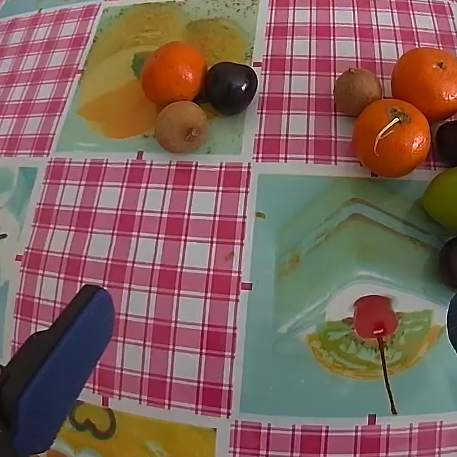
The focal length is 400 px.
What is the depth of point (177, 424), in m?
0.151
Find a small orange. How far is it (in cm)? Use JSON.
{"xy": [392, 130], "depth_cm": 17.0}
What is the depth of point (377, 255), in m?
0.179
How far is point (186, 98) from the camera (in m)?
0.200
